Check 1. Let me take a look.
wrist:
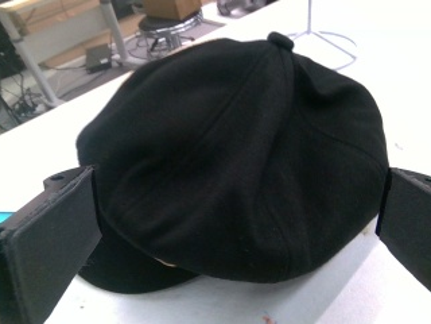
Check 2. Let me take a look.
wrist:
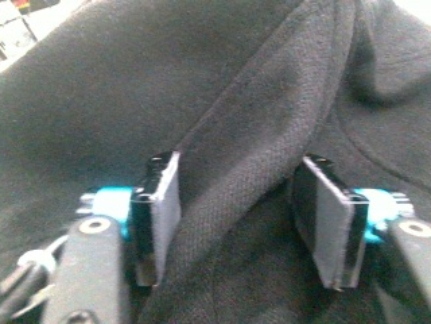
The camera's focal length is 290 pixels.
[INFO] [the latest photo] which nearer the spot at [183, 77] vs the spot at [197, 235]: The spot at [197, 235]
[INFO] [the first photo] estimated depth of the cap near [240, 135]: 16.7 centimetres
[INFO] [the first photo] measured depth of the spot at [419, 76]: 33.2 centimetres
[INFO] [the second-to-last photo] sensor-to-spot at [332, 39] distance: 42.9 centimetres
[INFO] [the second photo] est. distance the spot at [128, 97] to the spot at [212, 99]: 3.0 centimetres
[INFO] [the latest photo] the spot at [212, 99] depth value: 10.6 centimetres
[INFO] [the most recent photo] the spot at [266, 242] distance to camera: 9.7 centimetres
